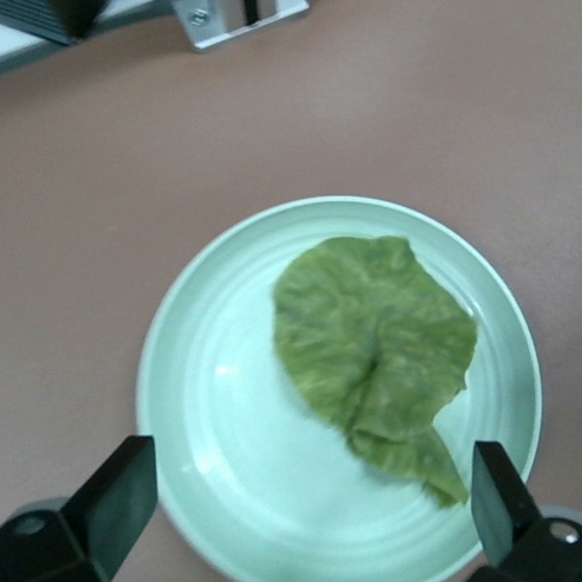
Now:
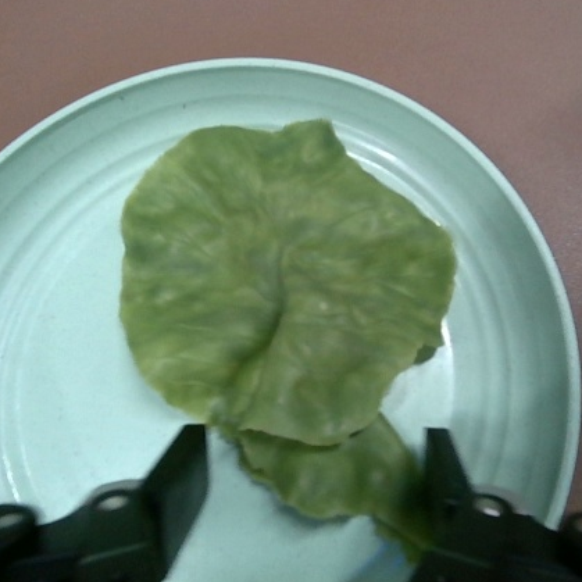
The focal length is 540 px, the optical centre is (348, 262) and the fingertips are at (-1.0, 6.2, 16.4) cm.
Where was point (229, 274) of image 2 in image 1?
[343, 333]
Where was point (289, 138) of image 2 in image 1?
[382, 247]
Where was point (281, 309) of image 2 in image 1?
[376, 359]
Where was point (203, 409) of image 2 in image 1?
[328, 413]
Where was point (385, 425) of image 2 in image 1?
[433, 431]
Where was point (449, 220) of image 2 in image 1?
[474, 310]
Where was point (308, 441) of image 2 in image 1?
[391, 438]
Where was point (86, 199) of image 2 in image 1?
[250, 270]
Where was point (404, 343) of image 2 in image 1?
[448, 388]
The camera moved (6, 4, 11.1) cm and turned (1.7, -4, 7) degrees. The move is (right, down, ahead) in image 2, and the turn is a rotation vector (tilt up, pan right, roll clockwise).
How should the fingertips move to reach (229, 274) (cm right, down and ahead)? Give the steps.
In image 1: (343, 333)
Lens distortion: small
With the camera's turn undone = (343, 333) rotated by (-1.7, 4, -7) degrees = (390, 347)
Shift in x = 390 − 229 = 161 px
Pixels from centre = 390 − 348 = 42 px
Depth = (focal length × move right − pixels from centre × move ahead) ÷ shift = (540 × 6 − 42 × 11.1) ÷ 161 = (3240 − 466.2) ÷ 161 = 2773.8 ÷ 161 = 17.2 cm
Right of the camera = (x − centre x) × depth ÷ focal length = (229 − 348) × 17.2 ÷ 540 = -3.8 cm
Down from the camera = (y − centre y) × depth ÷ focal length = (274 − 262) × 17.2 ÷ 540 = 0.4 cm
Offset = (right, down, depth) − fingertips = (-3.8, 0.4, 17.2) − (-1.0, 6.2, 16.4) = (-2.8, -5.8, 0.8) cm
Between the fingers? no
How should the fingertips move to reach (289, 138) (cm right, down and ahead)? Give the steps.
In image 1: (382, 247)
Lens distortion: small
With the camera's turn undone = (382, 247) rotated by (-1.7, 4, -7) degrees = (419, 257)
Shift in x = 419 − 289 = 130 px
Pixels from centre = 419 − 348 = 71 px
Depth = (focal length × move right − pixels from centre × move ahead) ÷ shift = (540 × 6 − 71 × 11.1) ÷ 130 = (3240 − 788.1) ÷ 130 = 2451.9 ÷ 130 = 18.9 cm
Right of the camera = (x − centre x) × depth ÷ focal length = (289 − 348) × 18.9 ÷ 540 = -2.1 cm
Down from the camera = (y − centre y) × depth ÷ focal length = (138 − 262) × 18.9 ÷ 540 = -4.3 cm
Offset = (right, down, depth) − fingertips = (-2.1, -4.3, 18.9) − (-1.0, 6.2, 16.4) = (-1.1, -10.5, 2.5) cm
Between the fingers? no
